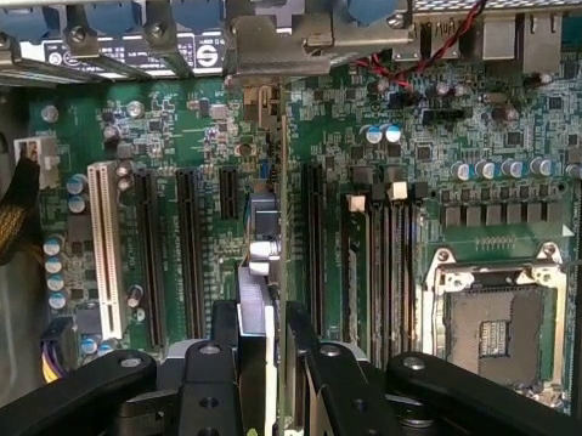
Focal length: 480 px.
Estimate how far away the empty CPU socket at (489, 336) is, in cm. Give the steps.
Real span ~ 4.8 cm
Edge pixels: (450, 336), (538, 336)
Apparent span = 538 - 450 = 88 px
Distance from the camera = focal length * real span / apparent span = 480 * 4.8 / 88 = 26.2 cm
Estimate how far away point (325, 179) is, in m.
0.238
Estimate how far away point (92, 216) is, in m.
0.226
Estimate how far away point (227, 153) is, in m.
0.236
